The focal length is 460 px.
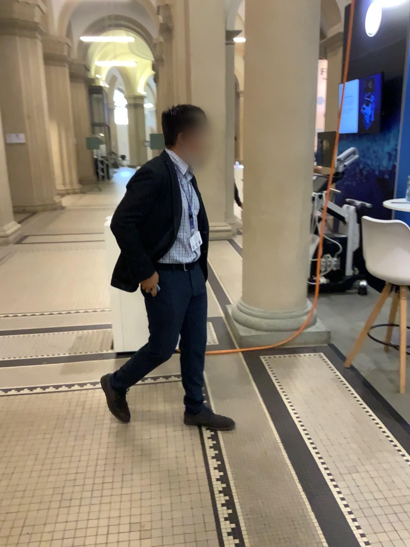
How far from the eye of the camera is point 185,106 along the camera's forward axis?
83.3 inches

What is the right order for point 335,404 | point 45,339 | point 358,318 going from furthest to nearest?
point 358,318 → point 45,339 → point 335,404

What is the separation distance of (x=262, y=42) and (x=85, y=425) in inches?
106

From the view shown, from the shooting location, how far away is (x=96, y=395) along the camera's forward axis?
2.89 m

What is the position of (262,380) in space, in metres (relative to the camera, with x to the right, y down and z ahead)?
(0.38, 0.73, 3.06)

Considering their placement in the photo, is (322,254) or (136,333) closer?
(136,333)

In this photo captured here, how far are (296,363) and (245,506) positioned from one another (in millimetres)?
1442

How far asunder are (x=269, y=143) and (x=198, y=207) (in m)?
1.11

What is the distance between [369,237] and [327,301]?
167cm

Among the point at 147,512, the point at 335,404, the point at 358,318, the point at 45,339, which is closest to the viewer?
the point at 147,512

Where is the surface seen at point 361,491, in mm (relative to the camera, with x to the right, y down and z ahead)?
(697, 987, 2055)

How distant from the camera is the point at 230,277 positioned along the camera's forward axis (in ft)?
16.1

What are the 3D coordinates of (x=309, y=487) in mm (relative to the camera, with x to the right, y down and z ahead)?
(474, 982, 2086)

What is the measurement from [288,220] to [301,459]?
1.74 metres

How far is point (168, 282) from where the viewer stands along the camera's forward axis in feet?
7.50

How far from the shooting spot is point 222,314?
396cm

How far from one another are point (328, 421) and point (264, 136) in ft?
6.35

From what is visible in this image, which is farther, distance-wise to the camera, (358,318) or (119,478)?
(358,318)

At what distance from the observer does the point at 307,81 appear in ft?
10.4

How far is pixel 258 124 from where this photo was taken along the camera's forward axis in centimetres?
324

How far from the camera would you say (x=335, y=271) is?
472 centimetres

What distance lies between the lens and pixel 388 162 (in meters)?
4.51

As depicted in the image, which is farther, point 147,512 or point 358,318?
point 358,318
